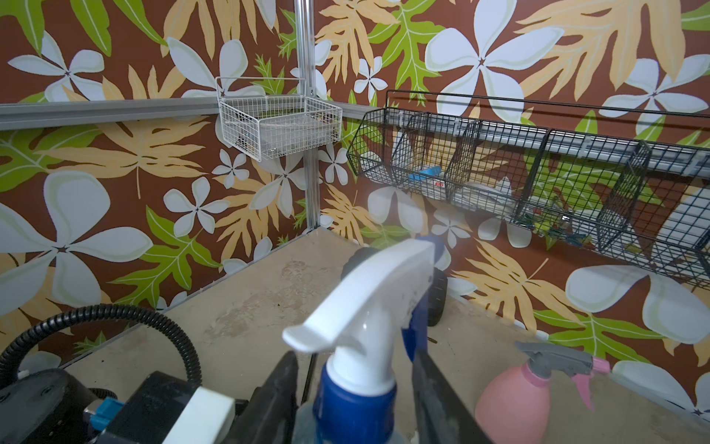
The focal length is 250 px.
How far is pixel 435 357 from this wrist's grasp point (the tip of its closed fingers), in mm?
489

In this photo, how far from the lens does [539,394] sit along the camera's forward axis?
33.1cm

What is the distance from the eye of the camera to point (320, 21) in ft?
2.156

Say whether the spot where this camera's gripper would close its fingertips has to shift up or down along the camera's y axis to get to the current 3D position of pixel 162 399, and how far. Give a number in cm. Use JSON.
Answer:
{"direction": "down", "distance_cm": 2.9}

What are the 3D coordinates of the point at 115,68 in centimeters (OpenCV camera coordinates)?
(-41.3, -24.8, 43.2)

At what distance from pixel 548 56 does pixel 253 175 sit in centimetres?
69.0

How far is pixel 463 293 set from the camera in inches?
26.43

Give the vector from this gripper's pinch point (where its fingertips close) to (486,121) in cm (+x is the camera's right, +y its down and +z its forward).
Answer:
(24.9, -22.6, 37.3)

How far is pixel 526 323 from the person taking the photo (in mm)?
592

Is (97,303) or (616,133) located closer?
(616,133)

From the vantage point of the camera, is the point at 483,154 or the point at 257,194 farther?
the point at 257,194

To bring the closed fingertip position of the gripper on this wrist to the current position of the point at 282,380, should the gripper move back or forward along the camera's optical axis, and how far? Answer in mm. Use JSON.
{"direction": "back", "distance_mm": 18}

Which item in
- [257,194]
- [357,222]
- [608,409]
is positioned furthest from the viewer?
[357,222]

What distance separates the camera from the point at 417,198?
2.170ft

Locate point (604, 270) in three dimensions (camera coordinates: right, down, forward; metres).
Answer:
(0.469, 0.085, 0.465)

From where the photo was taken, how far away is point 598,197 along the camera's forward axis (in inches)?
17.01

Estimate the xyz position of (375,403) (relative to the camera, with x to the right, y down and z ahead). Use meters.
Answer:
(0.007, 0.056, 0.083)

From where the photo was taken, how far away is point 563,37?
1.286 ft

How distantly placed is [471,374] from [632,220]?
371 mm

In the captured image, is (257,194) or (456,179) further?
(257,194)

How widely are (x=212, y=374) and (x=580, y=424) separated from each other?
647 millimetres

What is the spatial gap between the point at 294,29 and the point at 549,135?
25.57 inches

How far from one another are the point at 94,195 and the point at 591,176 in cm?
89.2

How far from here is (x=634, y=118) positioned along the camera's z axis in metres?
0.375

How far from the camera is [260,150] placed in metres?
0.517

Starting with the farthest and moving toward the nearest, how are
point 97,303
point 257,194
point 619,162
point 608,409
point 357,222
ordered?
point 357,222
point 257,194
point 97,303
point 608,409
point 619,162

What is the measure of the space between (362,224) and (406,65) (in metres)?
0.436
